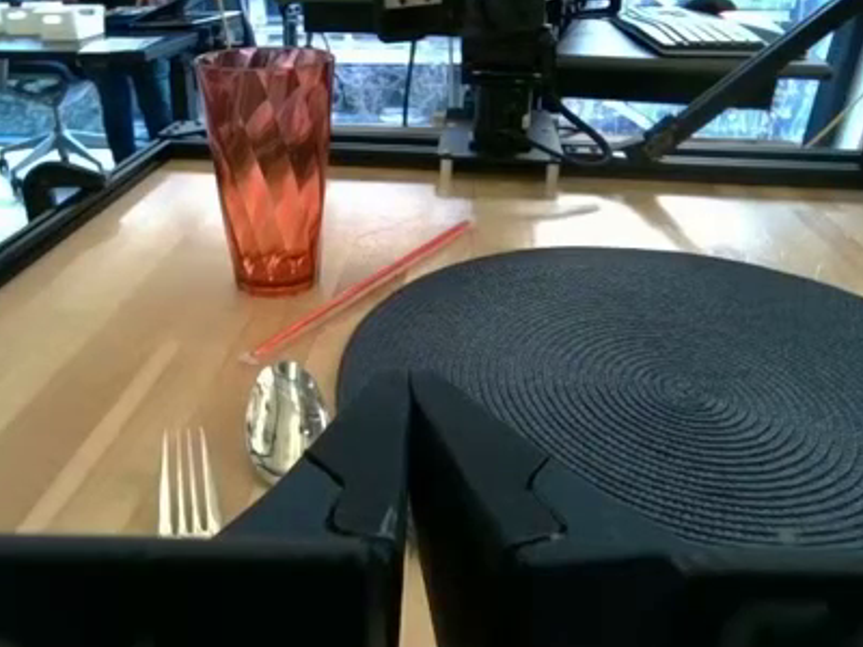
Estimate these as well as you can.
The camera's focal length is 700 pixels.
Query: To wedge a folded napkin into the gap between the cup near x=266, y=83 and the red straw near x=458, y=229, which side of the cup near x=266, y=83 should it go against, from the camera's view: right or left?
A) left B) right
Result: B
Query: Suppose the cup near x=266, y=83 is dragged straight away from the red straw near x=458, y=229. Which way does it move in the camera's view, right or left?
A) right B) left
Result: B
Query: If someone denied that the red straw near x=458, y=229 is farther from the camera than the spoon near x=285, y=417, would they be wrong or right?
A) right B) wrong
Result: B
